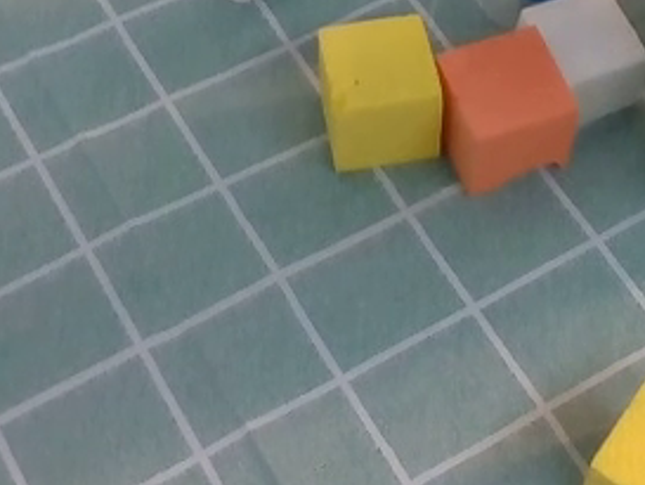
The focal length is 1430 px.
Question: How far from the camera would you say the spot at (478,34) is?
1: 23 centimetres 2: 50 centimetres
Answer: 2

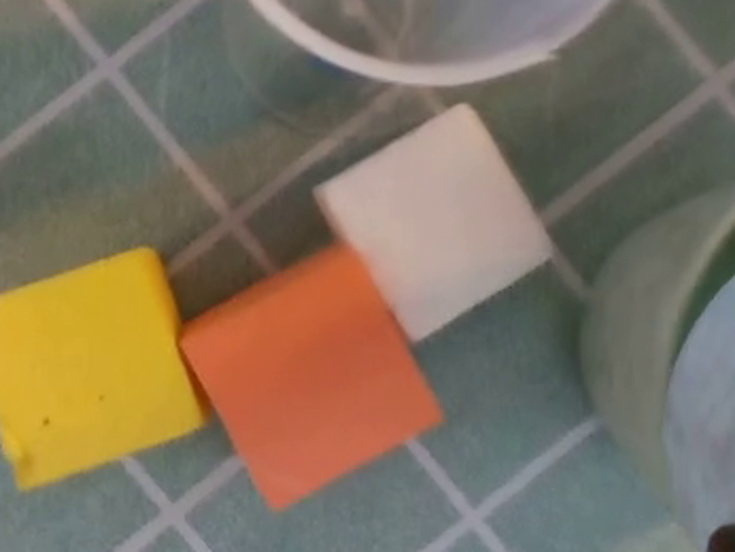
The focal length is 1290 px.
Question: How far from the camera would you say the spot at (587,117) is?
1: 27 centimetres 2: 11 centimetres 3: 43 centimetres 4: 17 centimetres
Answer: 1

